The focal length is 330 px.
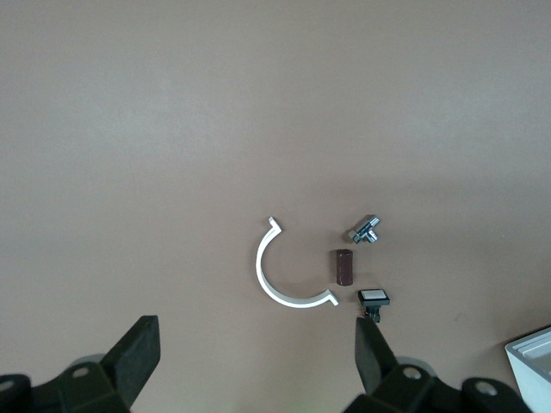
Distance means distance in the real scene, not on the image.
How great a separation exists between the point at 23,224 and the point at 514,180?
88.5cm

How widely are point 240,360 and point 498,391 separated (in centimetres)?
61.6

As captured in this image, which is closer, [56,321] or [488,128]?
[488,128]

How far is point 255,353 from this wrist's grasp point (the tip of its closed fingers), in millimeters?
527

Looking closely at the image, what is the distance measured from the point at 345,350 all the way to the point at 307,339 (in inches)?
3.10

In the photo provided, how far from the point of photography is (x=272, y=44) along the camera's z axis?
1.798 ft

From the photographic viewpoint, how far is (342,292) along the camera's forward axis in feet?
2.054

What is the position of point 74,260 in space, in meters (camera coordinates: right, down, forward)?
(-0.372, 0.091, 0.604)

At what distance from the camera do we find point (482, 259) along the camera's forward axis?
622 millimetres

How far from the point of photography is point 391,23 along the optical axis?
1.793 feet

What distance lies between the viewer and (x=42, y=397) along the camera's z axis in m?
0.101

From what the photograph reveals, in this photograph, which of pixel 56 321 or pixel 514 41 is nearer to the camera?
pixel 514 41

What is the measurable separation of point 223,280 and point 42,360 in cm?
38.6

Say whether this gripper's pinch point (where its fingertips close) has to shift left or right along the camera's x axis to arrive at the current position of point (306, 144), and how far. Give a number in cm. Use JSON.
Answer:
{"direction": "right", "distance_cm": 5.8}

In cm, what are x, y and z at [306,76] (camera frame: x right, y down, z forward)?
(4.7, -22.5, 55.8)

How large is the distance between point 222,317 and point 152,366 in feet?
1.658

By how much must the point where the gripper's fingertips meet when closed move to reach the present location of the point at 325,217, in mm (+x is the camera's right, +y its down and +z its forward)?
(96, -50, 437)

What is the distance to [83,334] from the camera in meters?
0.630

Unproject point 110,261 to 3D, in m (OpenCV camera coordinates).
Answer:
(-0.306, 0.095, 0.607)

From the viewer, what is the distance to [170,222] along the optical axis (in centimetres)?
59.6

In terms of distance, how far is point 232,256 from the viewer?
61.0 centimetres

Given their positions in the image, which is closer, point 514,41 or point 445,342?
point 514,41

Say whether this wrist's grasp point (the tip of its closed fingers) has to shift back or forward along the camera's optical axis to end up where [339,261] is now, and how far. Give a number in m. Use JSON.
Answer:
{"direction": "forward", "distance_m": 0.430}

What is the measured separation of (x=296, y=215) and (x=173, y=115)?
273 mm

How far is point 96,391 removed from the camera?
3.78 inches
